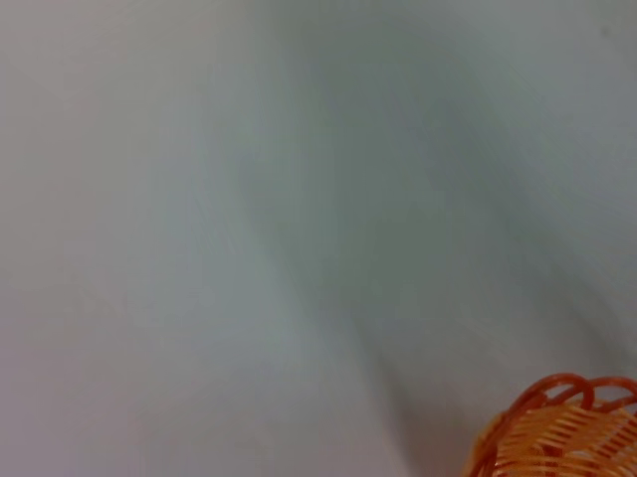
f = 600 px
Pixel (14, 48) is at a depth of 281 millimeters.
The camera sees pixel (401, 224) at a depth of 306 millimeters.
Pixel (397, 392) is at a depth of 280 millimeters.
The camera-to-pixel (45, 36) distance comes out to 286 millimeters.
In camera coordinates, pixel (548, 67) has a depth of 359 millimeters.
